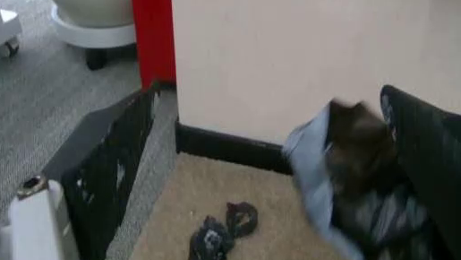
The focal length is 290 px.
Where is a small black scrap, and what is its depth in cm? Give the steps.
Pixel: (243, 213)
Edge pixels: (226, 220), (257, 220)
Size in the image = 257 − 226 = 31 px
True size ≈ 5.8 cm
Distance = focal length × true size / size in the image = 290 × 5.8 / 31 = 54.3 cm
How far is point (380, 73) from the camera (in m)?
0.512
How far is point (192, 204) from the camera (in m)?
0.571
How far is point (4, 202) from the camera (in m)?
0.547
